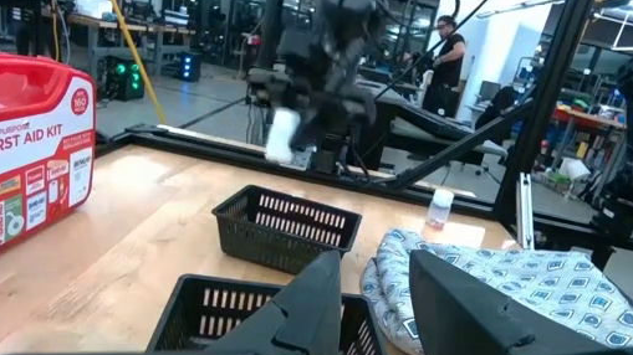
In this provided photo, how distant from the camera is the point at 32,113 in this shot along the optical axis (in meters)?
0.39

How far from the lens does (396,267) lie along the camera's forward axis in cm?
42.1

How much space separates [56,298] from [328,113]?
1.123 feet

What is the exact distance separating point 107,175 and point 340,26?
1.336ft

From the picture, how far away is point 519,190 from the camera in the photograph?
0.73m

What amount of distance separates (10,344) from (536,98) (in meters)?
0.81

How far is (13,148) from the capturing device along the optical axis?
371 mm

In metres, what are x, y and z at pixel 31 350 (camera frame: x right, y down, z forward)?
(-0.207, 0.127, 0.298)

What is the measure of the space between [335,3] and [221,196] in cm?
32.6

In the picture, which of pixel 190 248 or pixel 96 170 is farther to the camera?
pixel 96 170

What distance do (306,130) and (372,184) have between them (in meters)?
0.31

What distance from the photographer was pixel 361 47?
528mm

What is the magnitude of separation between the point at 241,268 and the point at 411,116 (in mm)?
928

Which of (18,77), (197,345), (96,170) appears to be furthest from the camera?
(96,170)

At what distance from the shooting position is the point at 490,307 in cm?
6.8

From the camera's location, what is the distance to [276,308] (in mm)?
71

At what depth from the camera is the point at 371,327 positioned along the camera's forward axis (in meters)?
0.31

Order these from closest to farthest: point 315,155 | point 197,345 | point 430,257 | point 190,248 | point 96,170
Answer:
point 430,257 < point 197,345 < point 190,248 < point 96,170 < point 315,155

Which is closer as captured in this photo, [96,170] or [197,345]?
[197,345]

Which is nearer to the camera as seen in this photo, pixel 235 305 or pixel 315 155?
pixel 235 305

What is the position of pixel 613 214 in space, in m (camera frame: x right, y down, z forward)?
(0.619, 0.076, 0.796)

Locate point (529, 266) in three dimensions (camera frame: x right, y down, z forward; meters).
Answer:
(0.271, 0.113, 0.492)

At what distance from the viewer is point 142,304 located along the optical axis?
365mm
